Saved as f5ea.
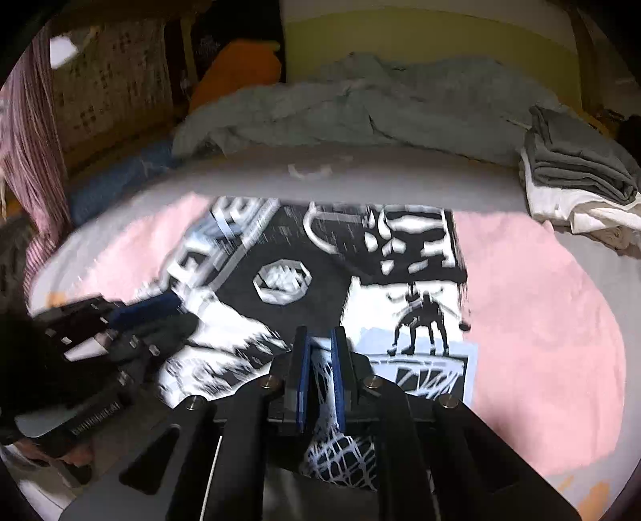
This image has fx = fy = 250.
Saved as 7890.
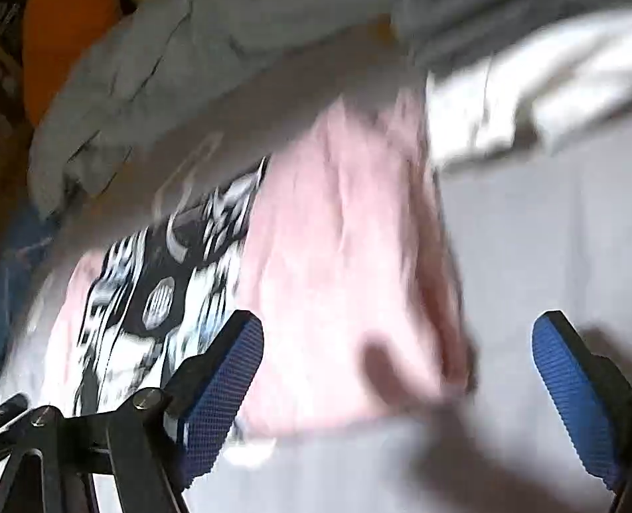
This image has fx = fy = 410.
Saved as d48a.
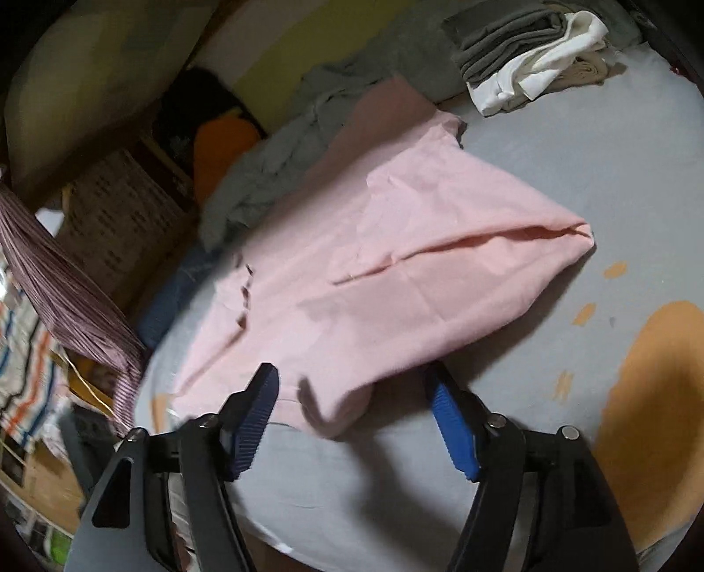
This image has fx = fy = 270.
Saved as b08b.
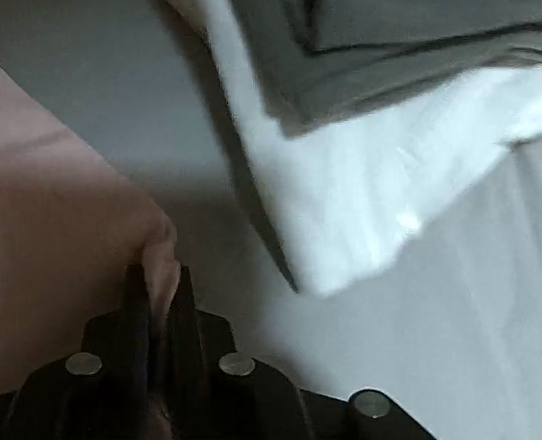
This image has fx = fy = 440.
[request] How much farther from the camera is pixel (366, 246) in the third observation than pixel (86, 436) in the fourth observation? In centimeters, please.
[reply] 12.6 cm
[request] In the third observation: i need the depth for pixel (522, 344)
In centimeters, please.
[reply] roughly 8.8 cm
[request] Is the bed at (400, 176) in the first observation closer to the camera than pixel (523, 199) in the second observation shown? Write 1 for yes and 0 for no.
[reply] 0
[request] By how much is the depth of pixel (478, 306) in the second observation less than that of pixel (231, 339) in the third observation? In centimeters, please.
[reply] 10.3 cm
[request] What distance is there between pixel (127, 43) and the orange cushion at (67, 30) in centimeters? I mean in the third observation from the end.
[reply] roughly 39.9 cm
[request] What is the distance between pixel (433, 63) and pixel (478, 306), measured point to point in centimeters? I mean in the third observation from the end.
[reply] roughly 12.6 cm
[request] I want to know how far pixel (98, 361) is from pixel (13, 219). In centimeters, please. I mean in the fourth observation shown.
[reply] roughly 5.7 cm
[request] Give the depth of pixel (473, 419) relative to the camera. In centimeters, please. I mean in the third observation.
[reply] roughly 7.4 cm
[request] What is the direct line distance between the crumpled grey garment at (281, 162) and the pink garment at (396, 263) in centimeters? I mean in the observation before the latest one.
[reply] roughly 71.3 cm
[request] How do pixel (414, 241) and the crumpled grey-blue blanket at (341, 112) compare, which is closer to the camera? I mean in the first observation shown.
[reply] pixel (414, 241)
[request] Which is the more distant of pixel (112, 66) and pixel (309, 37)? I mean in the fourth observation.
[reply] pixel (112, 66)
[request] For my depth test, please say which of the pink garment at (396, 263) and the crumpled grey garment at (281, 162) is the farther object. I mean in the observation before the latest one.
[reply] the crumpled grey garment
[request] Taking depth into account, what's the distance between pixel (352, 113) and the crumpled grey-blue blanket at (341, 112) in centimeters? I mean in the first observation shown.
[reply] roughly 3.2 cm
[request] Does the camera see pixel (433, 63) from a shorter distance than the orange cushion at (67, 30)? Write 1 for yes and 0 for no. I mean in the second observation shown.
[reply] 1
